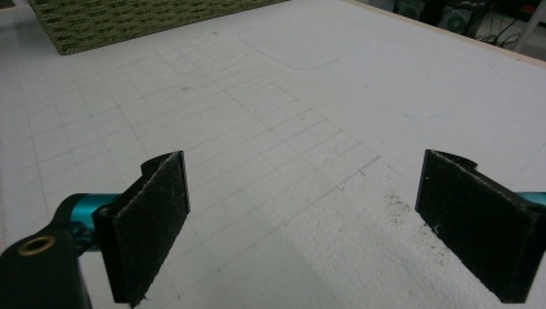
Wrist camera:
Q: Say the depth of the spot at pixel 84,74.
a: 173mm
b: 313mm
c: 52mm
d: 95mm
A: b
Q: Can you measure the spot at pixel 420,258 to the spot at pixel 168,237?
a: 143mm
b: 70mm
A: a
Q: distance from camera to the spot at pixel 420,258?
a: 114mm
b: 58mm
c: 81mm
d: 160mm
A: d
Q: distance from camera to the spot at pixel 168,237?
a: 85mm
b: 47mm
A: a
